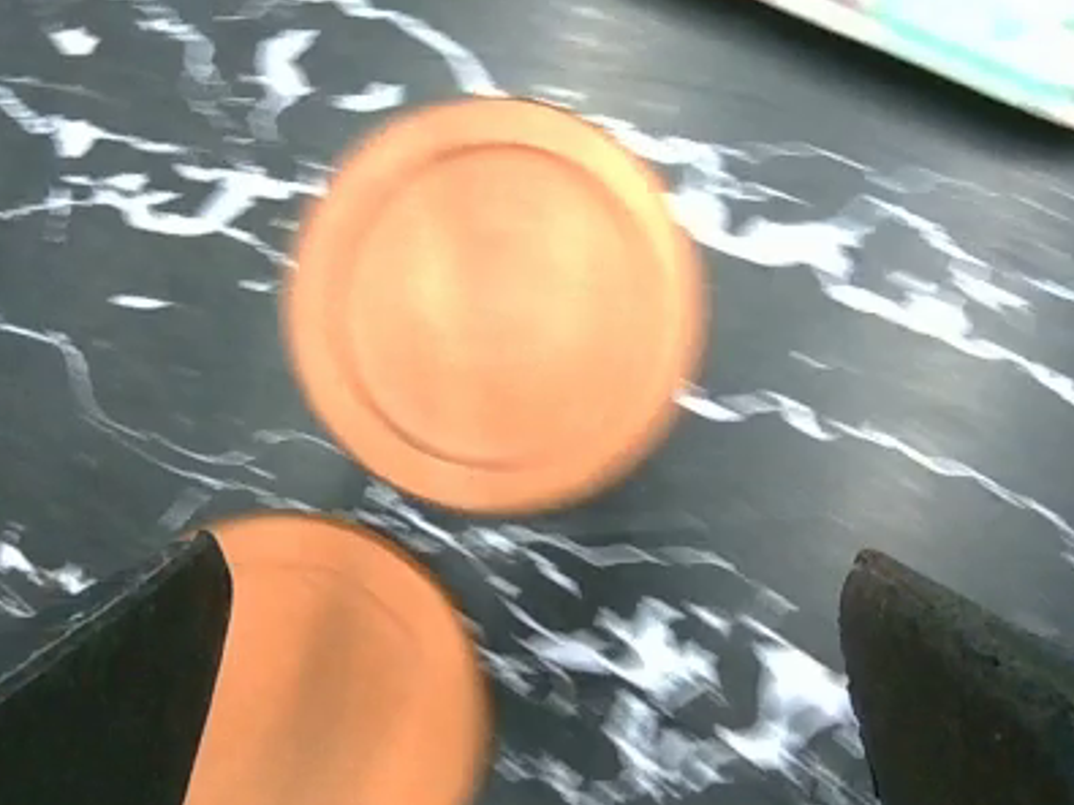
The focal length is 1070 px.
Input: Hey, how wide's the orange coaster @ (x=496, y=303)? (Unit: mm)
Output: 87 mm.
Input: At what distance from the camera does the orange coaster @ (x=496, y=303) appear? (Unit: mm)
Output: 231 mm.
